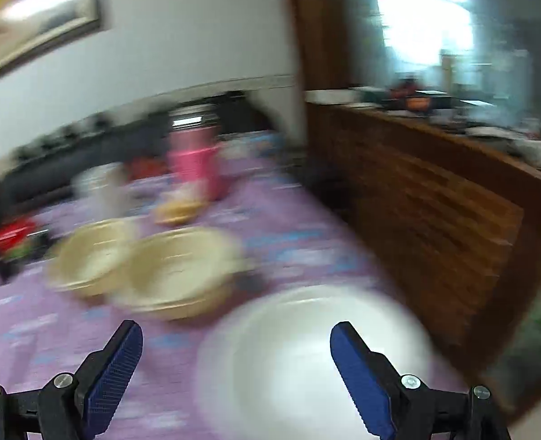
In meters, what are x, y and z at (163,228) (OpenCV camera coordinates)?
(-0.184, 0.012, 0.458)

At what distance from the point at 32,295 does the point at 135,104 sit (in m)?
1.49

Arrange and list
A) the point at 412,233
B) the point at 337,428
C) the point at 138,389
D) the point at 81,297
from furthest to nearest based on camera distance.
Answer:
the point at 412,233 > the point at 81,297 > the point at 138,389 > the point at 337,428

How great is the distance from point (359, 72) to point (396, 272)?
1.04 meters

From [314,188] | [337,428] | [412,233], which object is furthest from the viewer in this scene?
[314,188]

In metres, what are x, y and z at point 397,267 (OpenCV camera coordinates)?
(0.486, 0.168, 0.967)

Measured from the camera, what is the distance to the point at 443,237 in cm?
71.8

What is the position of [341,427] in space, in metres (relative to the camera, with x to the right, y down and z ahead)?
(0.059, 0.152, 0.161)

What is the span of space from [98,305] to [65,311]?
0.186 ft

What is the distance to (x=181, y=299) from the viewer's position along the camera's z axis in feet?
0.82

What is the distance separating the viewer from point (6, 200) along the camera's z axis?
44.10 inches

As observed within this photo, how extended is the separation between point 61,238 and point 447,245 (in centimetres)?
98.6

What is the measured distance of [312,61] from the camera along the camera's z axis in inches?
55.87

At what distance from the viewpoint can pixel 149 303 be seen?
24.7cm

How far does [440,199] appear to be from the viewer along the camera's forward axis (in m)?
0.71

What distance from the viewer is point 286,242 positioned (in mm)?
374

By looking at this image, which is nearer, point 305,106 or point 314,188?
point 314,188

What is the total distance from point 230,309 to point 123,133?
4.718 ft

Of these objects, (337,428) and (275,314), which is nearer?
(337,428)

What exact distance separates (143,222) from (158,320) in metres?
0.26

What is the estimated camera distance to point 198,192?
1.571 ft

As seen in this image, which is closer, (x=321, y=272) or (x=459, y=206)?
(x=321, y=272)

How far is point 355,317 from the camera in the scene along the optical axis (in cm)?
22.4
